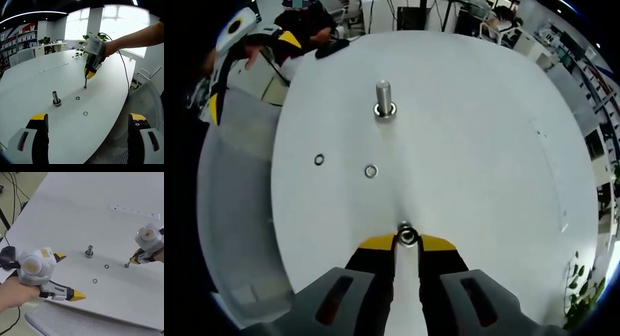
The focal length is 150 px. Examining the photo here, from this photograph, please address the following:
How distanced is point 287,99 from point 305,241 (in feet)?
1.02

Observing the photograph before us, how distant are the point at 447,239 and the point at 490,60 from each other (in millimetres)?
512

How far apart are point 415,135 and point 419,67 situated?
184 mm

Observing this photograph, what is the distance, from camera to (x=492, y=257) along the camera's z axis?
0.17 meters

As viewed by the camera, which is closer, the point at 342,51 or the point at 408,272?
the point at 408,272

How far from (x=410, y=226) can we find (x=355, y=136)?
15.2 centimetres

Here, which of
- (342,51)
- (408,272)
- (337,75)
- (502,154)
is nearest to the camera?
(408,272)

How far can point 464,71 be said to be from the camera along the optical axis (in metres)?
0.28

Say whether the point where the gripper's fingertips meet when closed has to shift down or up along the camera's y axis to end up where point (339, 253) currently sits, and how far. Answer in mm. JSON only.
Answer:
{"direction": "down", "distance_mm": 49}

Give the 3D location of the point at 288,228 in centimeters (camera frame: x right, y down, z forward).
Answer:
(-17.7, 9.0, 17.2)

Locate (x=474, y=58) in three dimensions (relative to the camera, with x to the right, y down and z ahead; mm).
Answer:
(218, -334, 304)

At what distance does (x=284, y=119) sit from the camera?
228 mm

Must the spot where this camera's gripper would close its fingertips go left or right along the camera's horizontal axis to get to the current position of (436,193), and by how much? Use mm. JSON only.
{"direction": "right", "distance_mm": 44}

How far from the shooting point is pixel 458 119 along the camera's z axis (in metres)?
0.23

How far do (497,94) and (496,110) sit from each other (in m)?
0.07

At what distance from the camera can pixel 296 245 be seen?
0.544 feet

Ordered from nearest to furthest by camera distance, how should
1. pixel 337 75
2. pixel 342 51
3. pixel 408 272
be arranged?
pixel 408 272
pixel 337 75
pixel 342 51

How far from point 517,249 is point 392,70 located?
1.386 ft

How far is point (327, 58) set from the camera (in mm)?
287

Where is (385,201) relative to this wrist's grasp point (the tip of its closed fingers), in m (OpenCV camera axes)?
(-0.024, -0.023, 0.065)

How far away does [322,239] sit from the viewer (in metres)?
0.17

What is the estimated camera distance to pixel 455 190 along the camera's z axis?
19.7 centimetres

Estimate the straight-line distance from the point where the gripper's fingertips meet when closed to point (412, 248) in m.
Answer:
0.06

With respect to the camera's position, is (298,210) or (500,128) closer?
(298,210)

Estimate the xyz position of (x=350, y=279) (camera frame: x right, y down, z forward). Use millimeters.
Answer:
(-24, 52, 54)

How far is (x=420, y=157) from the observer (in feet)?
0.68

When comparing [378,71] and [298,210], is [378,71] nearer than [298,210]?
No
